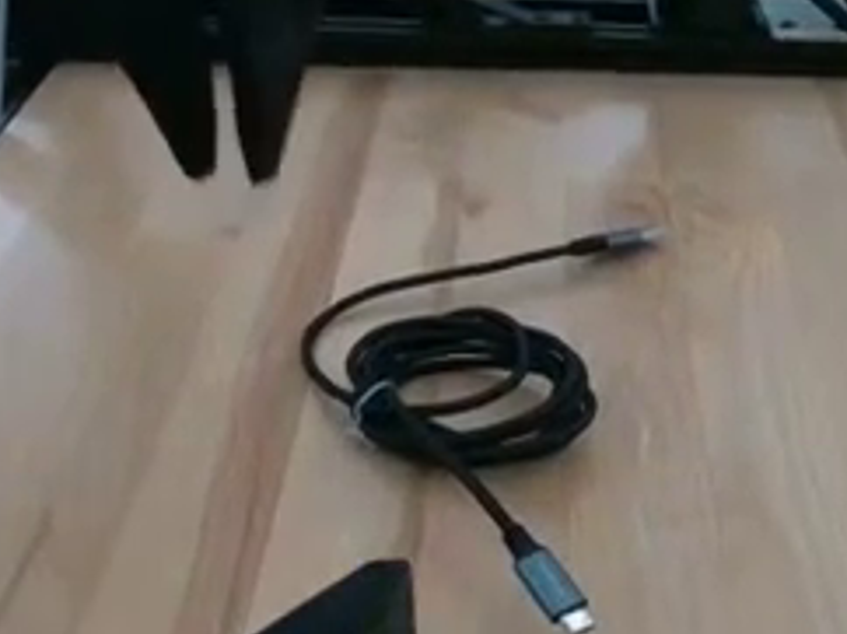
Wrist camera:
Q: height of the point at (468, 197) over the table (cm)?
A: Its height is 0.0 centimeters.
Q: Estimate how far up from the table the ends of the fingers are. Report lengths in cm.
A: The drop is 17.0 centimeters.
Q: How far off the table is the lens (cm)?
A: It's 25.4 centimeters up.
